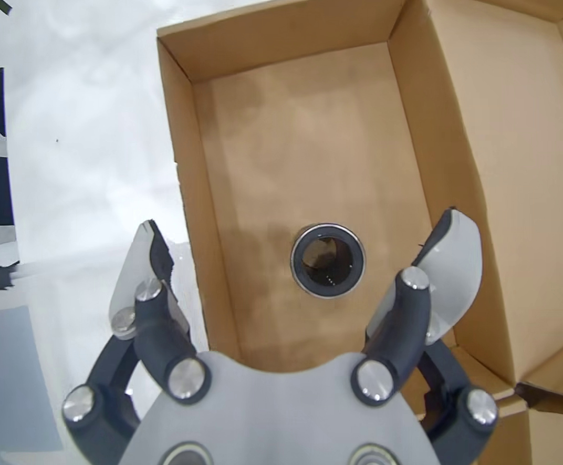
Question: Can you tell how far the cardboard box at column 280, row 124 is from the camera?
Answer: 234 mm

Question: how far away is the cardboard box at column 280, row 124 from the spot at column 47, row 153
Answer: 252 mm

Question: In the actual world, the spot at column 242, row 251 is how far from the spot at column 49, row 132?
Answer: 248 mm

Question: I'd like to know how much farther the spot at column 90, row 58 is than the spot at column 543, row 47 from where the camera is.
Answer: 55 mm

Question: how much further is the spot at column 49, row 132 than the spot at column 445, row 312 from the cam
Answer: 181 mm

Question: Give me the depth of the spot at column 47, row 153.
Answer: 258 mm

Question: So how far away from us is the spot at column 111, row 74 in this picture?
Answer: 249 mm

